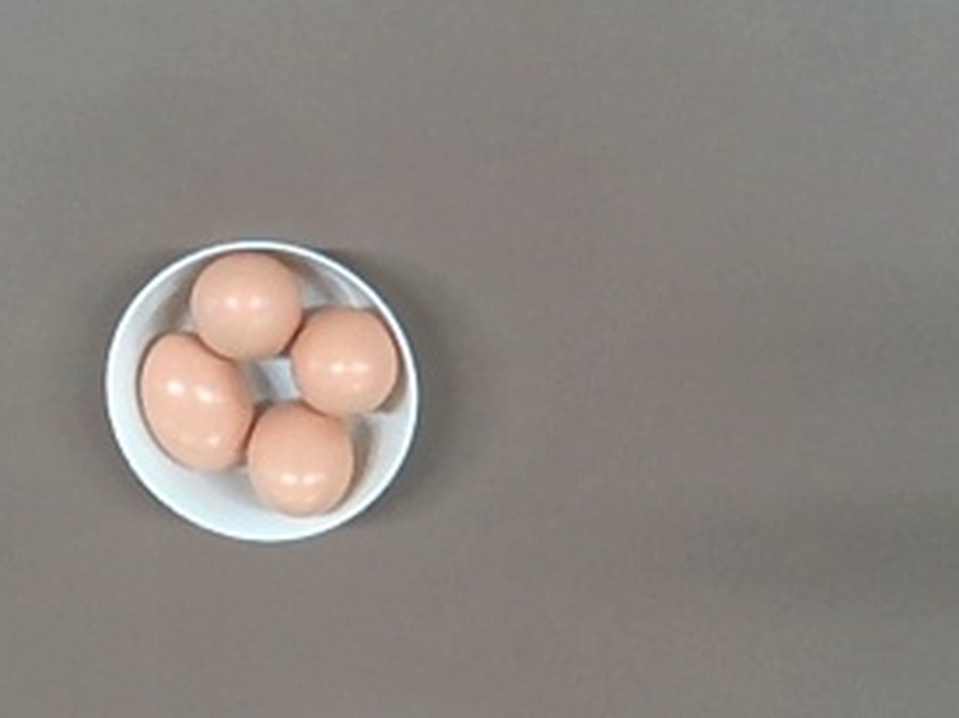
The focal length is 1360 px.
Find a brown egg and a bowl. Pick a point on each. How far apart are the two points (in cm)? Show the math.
Brown egg: at (299, 446), depth ~ 52.3 cm
Bowl: at (222, 506), depth ~ 54.4 cm
Difference across the image ~ 4.0 cm
Depth difference = 54.4 - 52.3 = 2.1 cm
Distance = sqrt(difference across the image**2 + depth difference**2) = sqrt(4.0**2 + 2.1**2) = 4.5 cm
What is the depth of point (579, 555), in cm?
58.4
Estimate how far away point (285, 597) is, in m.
0.60
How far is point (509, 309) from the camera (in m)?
0.55
